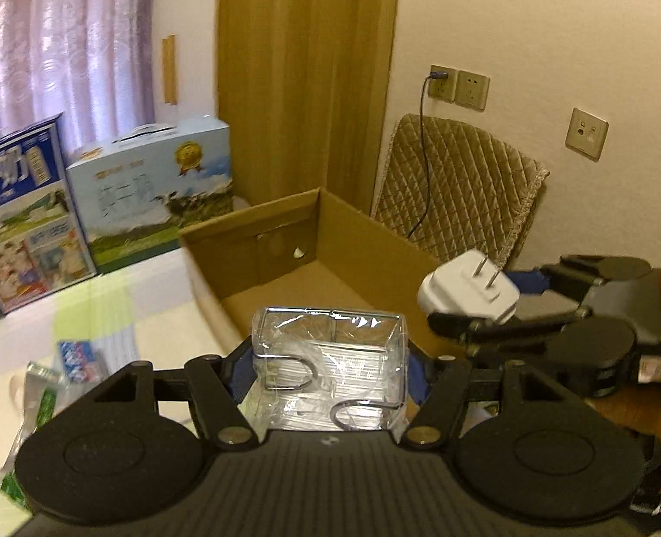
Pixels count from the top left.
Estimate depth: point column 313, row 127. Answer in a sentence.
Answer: The camera is 74.3 centimetres from point column 313, row 127.
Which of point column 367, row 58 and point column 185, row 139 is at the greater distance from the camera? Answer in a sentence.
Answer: It would be point column 367, row 58.
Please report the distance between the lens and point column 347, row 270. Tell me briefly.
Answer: Roughly 47.3 centimetres from the viewpoint.
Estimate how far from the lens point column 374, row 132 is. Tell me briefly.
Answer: Roughly 88.2 centimetres.
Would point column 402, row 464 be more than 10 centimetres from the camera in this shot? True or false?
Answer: false
